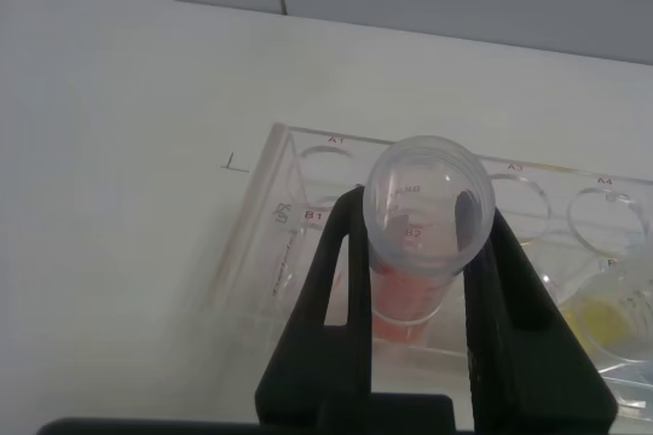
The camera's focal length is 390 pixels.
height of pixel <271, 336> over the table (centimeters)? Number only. 0.0
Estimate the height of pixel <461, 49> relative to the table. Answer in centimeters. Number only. 0.0
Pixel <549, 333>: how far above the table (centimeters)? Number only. 11.5
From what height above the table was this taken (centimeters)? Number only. 19.3
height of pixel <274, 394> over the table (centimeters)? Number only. 11.6
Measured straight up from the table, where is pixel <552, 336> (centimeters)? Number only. 11.5
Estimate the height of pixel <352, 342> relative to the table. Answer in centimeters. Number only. 11.1
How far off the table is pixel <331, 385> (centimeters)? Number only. 11.7
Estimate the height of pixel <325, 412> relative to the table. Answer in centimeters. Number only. 11.9
